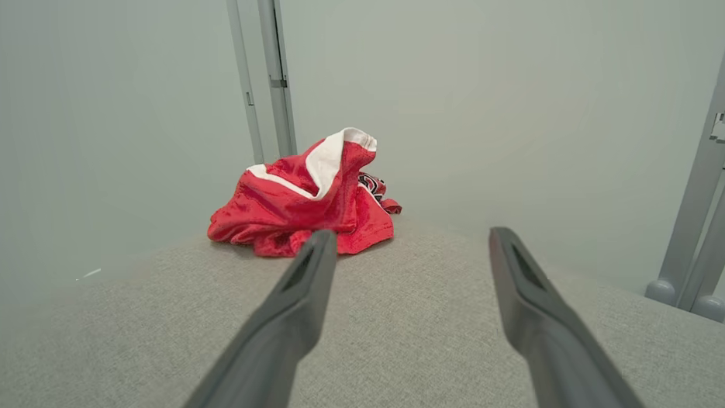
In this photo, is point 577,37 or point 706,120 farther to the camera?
point 577,37

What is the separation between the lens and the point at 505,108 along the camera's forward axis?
2.180ft

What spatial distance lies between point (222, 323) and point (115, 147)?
29.16 inches

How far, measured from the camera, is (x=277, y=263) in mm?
422

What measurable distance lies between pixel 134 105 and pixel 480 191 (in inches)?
30.80

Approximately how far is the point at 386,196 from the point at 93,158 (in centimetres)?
64.9

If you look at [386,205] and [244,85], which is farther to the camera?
[244,85]

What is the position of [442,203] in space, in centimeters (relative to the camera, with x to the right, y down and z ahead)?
(17.8, 0.0, 83.1)

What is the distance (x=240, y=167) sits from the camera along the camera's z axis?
3.619ft

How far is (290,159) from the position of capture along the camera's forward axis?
0.513 metres

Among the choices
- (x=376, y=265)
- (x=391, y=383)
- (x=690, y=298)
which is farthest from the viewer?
(x=690, y=298)

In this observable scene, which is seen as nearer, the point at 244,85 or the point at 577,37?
the point at 577,37

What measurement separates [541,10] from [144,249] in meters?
1.004

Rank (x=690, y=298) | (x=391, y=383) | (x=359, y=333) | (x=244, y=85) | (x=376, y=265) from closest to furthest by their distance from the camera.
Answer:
(x=391, y=383), (x=359, y=333), (x=376, y=265), (x=690, y=298), (x=244, y=85)

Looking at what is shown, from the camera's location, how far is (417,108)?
805 mm

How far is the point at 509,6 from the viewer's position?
0.611 meters

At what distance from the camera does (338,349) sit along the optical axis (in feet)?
0.953

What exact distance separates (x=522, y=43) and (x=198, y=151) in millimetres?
803

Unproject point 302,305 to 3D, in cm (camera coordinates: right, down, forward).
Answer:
(-1.3, 2.2, 8.5)

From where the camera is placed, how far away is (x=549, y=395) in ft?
0.211

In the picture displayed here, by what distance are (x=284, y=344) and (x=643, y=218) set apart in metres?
0.652

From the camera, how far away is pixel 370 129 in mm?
919

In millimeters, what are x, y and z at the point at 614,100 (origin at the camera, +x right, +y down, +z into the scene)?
(376, -155, 537)
